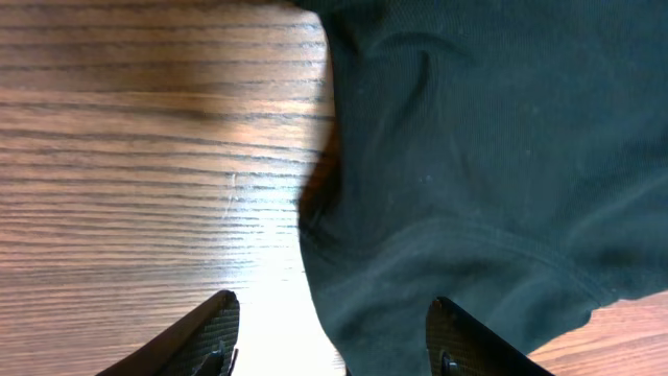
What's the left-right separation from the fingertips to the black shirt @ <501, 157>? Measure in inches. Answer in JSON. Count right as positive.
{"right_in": 2.8}
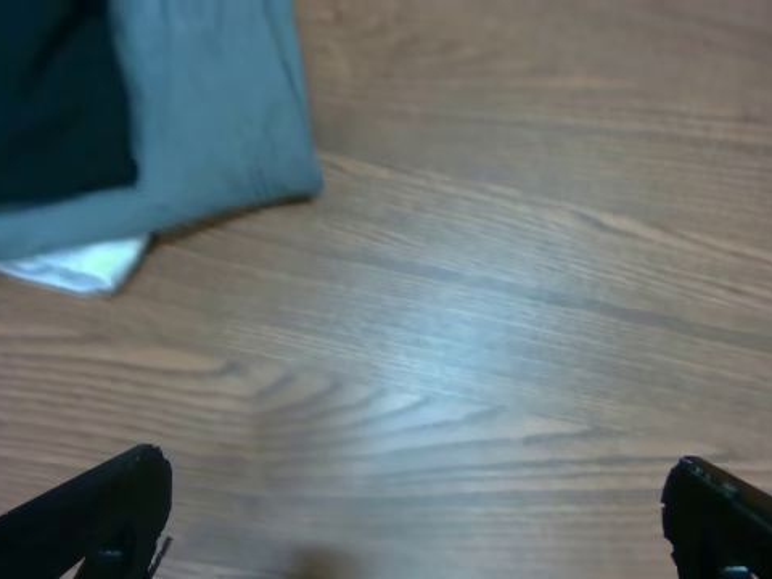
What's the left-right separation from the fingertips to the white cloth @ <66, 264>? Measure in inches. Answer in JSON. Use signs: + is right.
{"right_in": -8.3}
